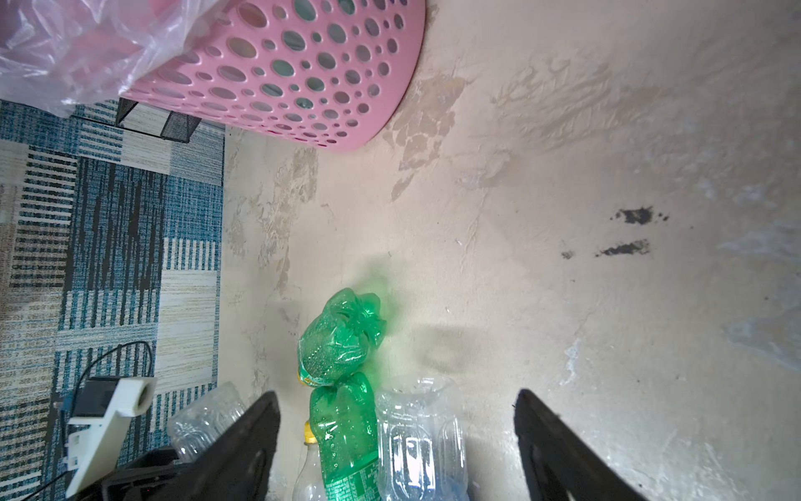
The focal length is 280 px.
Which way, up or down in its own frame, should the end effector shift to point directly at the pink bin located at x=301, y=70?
up
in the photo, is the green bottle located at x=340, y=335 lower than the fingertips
nope
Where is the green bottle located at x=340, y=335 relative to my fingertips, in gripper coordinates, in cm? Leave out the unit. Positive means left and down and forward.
4.3, 7.5, 11.3
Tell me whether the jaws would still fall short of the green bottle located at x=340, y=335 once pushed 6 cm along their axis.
yep
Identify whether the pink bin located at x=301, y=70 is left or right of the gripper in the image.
left
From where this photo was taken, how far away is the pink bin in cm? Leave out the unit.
20.6
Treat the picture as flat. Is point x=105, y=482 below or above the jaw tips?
below
